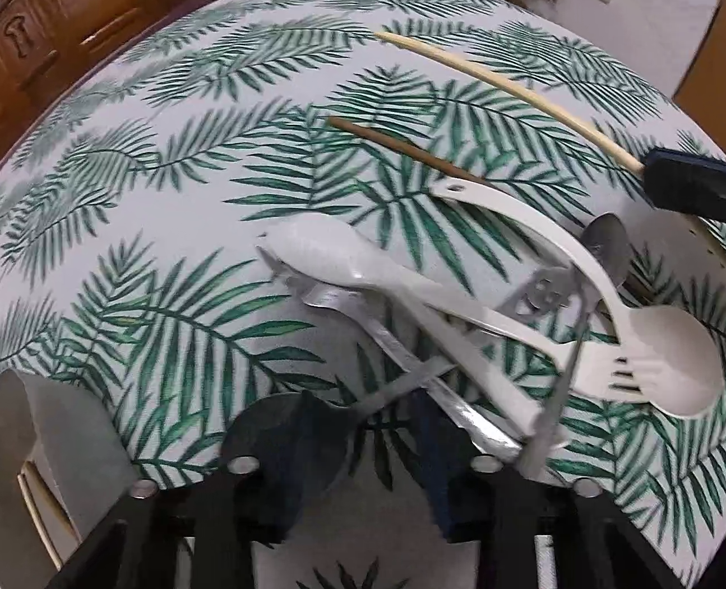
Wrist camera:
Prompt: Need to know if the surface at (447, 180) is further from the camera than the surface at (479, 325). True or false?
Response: true

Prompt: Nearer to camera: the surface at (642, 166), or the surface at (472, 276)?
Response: surface at (642, 166)

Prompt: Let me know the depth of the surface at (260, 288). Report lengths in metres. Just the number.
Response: 0.150

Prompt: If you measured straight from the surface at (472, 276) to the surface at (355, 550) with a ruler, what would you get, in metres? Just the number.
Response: 0.124

